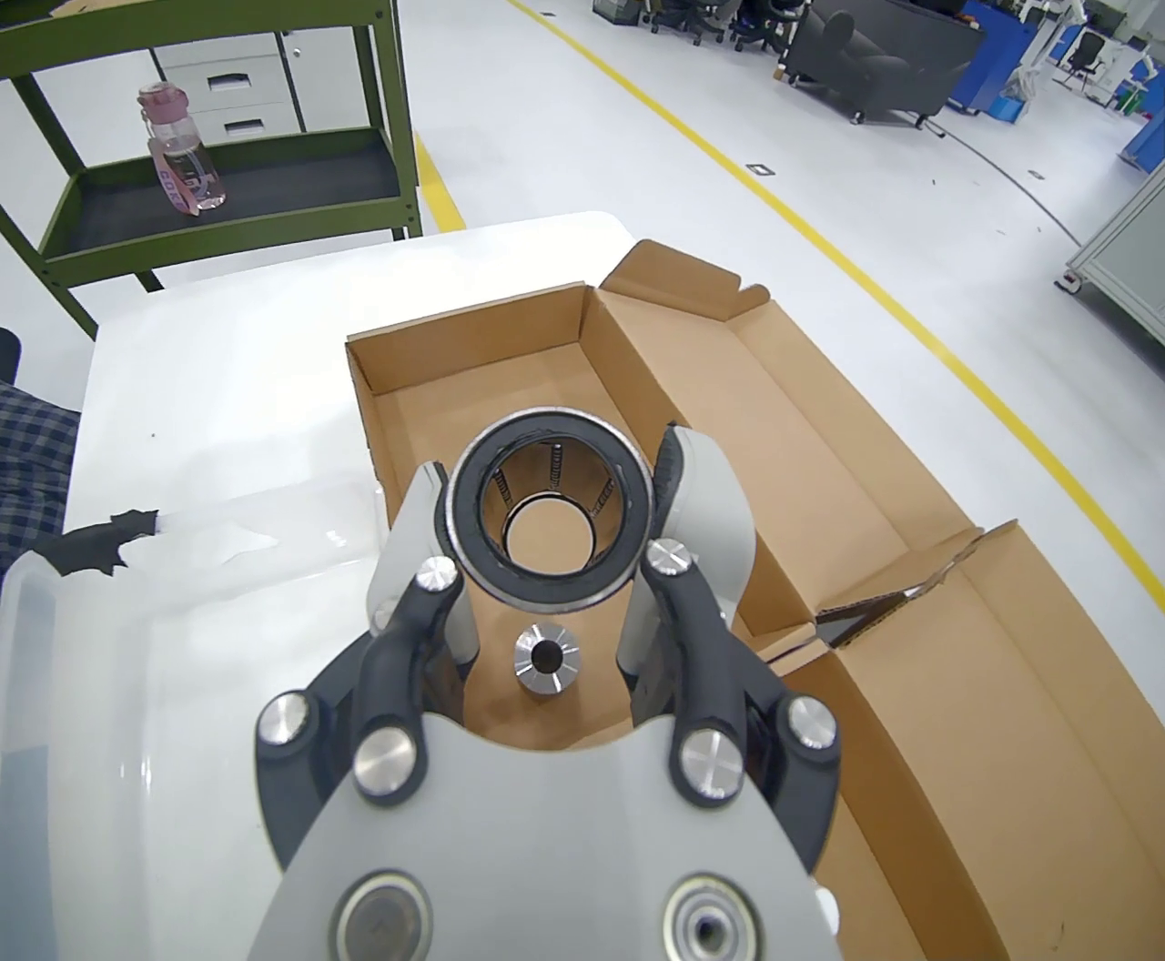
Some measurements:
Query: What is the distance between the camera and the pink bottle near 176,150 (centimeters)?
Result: 75.9 cm
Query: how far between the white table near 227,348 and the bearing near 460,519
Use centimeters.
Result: 44.6 cm
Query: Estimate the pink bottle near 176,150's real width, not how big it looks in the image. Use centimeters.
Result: 9.7 cm
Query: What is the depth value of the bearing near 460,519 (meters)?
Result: 0.104 m
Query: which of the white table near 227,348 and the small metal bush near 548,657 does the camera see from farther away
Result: The white table
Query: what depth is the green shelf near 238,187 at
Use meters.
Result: 0.876 m
